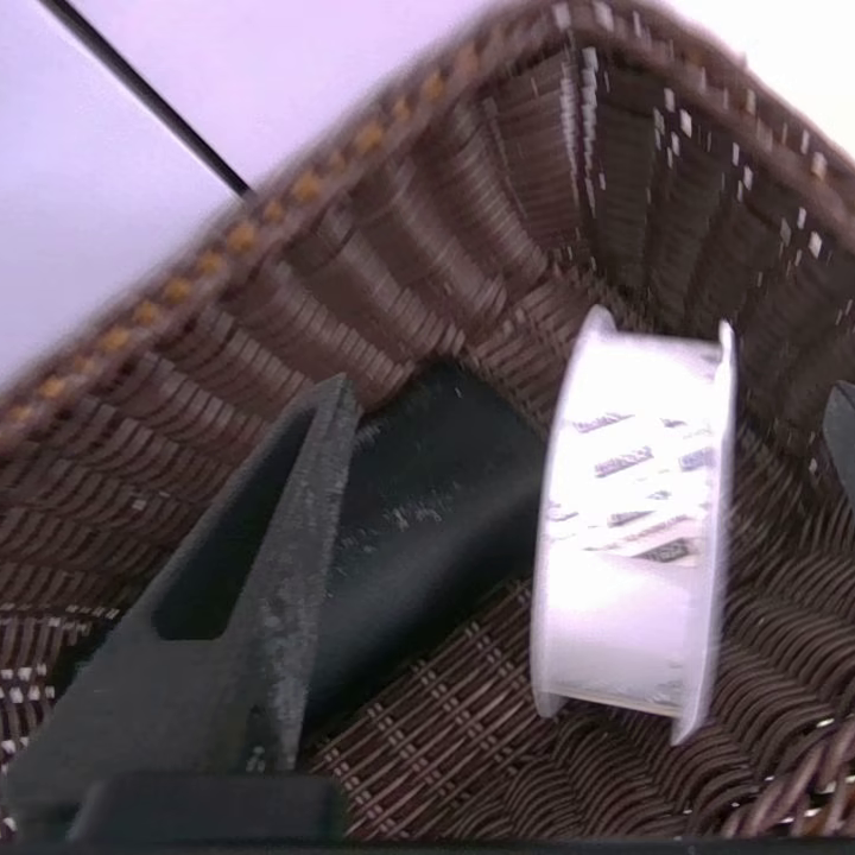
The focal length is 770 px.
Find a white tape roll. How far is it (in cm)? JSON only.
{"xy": [633, 536], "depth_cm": 16.2}
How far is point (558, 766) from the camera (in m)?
0.23
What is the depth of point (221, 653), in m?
0.08
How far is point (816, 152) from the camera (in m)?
0.18
